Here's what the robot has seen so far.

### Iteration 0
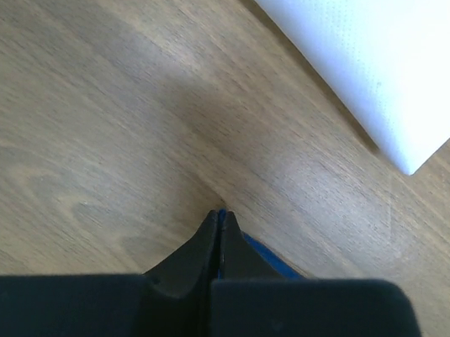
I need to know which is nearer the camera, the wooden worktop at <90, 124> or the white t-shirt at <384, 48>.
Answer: white t-shirt
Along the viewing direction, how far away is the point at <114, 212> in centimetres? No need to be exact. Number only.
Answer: 15

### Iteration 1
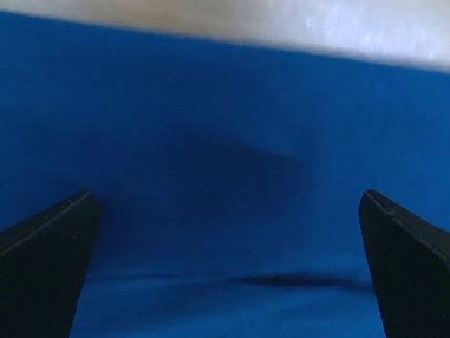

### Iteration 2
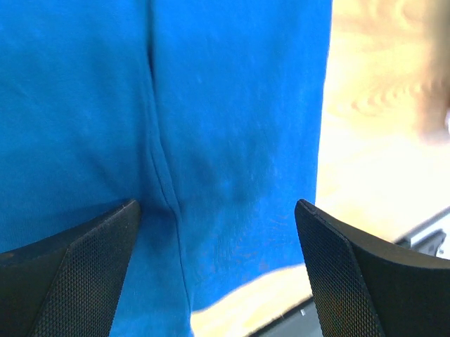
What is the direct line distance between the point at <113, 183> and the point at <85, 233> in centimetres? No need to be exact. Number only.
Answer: 4
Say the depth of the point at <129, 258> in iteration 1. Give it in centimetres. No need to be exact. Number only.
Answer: 16

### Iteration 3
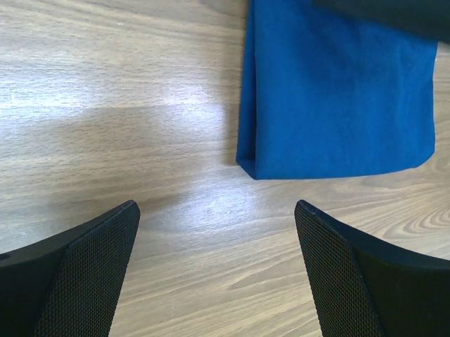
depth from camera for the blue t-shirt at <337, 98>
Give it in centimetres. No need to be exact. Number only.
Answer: 21
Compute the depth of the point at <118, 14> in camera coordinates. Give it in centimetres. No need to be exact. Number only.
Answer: 16
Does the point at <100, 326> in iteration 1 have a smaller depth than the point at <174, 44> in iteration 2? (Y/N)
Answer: N
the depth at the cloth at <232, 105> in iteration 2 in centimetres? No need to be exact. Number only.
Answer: 16
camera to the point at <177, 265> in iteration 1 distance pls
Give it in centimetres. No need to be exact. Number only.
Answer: 17
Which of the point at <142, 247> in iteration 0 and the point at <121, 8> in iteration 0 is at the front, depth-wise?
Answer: point at <121, 8> in iteration 0
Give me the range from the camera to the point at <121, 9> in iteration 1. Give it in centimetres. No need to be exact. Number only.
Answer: 14
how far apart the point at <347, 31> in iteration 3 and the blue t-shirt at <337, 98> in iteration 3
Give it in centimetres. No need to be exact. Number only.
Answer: 5
